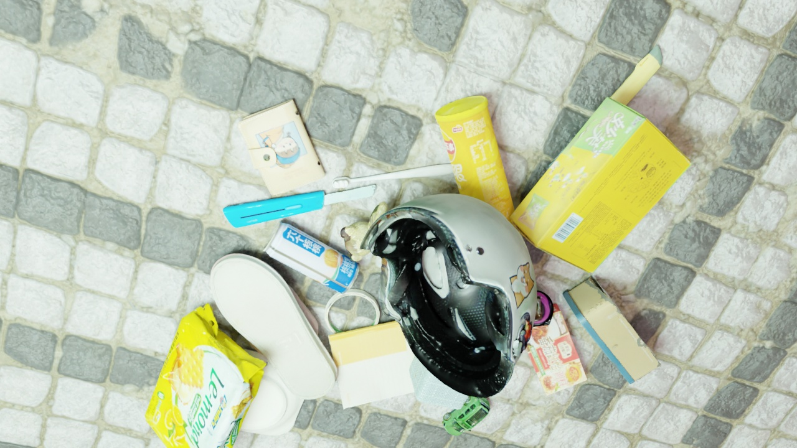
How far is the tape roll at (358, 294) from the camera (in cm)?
89.7
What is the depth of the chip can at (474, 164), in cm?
79.1
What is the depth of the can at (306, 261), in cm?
83.1
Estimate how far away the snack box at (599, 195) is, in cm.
78.3
